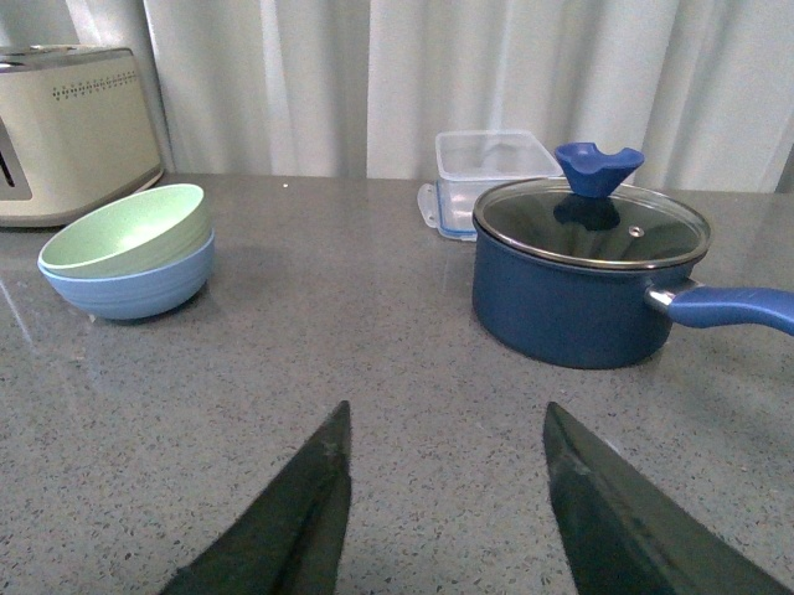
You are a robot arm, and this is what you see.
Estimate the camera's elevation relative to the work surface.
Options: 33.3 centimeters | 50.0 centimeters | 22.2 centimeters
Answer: 22.2 centimeters
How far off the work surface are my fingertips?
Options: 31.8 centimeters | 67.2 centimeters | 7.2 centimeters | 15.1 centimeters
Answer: 15.1 centimeters
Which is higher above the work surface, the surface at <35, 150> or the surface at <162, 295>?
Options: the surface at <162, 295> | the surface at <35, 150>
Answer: the surface at <35, 150>
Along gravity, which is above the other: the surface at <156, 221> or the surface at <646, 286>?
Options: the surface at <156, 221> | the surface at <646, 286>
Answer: the surface at <646, 286>
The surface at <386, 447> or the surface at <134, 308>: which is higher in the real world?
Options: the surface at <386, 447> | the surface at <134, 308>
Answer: the surface at <134, 308>
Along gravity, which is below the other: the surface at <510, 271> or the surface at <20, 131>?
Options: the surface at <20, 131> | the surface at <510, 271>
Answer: the surface at <510, 271>
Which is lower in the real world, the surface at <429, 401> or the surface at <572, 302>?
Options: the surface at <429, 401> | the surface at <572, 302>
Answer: the surface at <429, 401>
